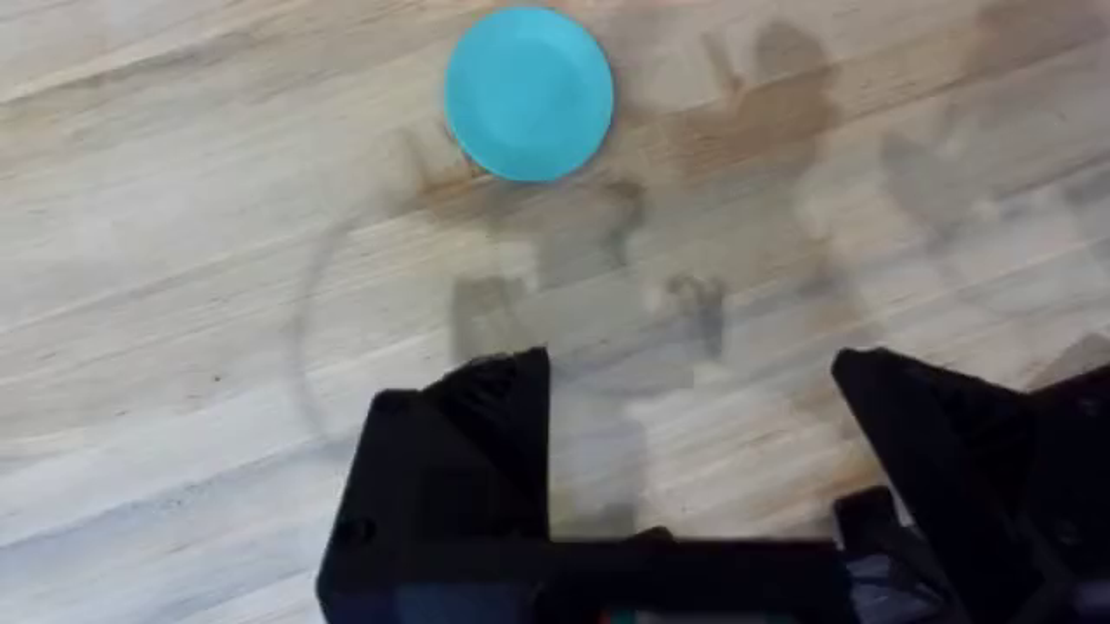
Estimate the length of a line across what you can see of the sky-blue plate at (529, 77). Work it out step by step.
Physical span ~ 11.3 cm
Edges: (446, 95), (613, 95)
Span in the image = 613 - 446 = 167 px
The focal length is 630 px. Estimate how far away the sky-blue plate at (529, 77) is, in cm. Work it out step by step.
Depth = focal length * physical span / span in the image = 630 * 11.3 / 167 = 42.6 cm
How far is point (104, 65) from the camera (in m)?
0.411
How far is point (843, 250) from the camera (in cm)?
47.0
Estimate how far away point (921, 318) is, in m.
0.482
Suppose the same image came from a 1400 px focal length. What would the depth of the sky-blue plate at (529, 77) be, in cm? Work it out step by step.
Depth = focal length * physical span / span in the image = 1400 * 11.3 / 167 = 94.7 cm
